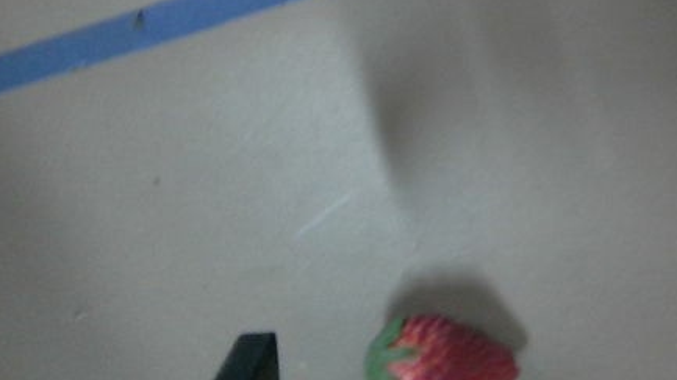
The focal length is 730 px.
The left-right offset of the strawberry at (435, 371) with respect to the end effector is 1.4 centimeters left.
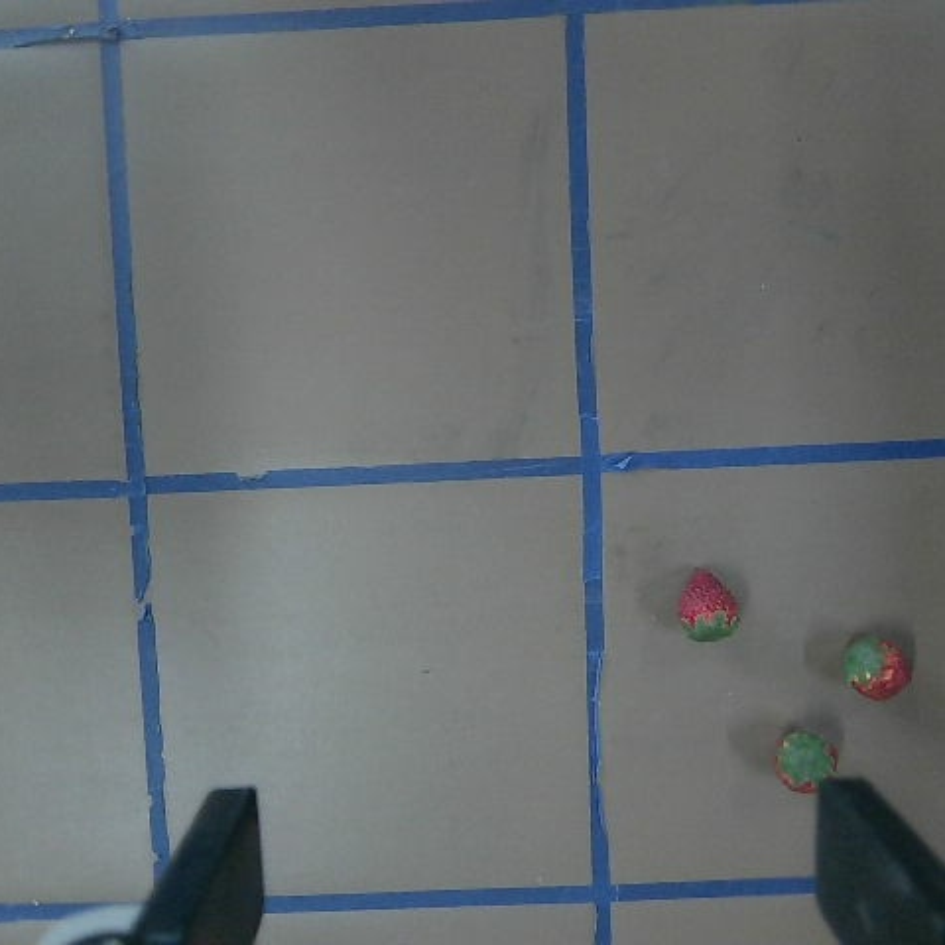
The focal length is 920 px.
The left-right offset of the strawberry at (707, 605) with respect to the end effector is 10.9 centimeters right.
